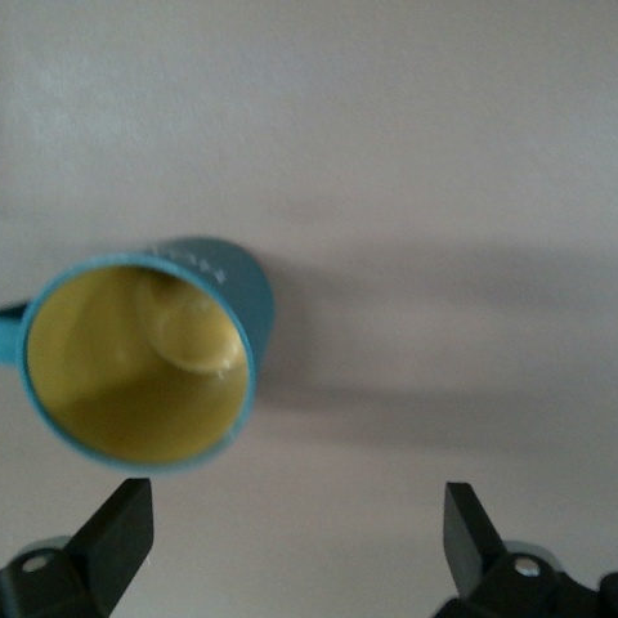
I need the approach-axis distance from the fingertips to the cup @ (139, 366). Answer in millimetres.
Around 93 millimetres to go.
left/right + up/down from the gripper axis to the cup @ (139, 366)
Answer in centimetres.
Go 8.8 centimetres to the left and 2.1 centimetres up.
